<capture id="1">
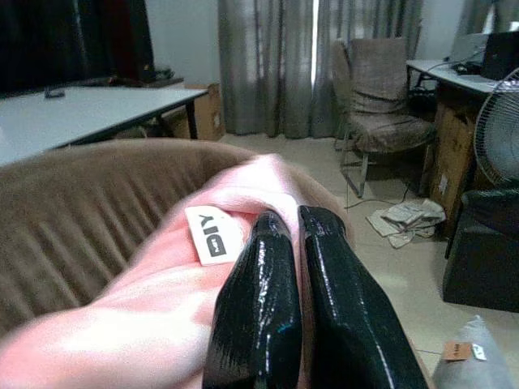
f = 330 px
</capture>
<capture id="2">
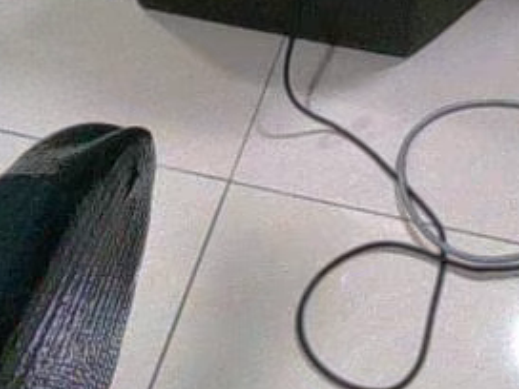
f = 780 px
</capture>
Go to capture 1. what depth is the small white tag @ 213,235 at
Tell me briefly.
Roughly 12.7 cm.
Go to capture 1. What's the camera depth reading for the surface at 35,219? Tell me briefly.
Approximately 51.3 cm.
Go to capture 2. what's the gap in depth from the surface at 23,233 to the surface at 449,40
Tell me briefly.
That's about 86.5 cm.
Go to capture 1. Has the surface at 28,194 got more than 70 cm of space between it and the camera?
no
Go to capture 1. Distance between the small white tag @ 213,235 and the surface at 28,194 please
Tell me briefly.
Around 52.8 cm.
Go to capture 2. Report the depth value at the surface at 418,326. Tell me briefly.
Depth: 78.5 cm.
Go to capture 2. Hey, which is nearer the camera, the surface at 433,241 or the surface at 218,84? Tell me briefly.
The surface at 433,241.
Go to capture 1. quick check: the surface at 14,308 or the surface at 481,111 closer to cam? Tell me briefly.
Pretty sure it's the surface at 14,308.
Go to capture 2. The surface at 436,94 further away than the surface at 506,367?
yes
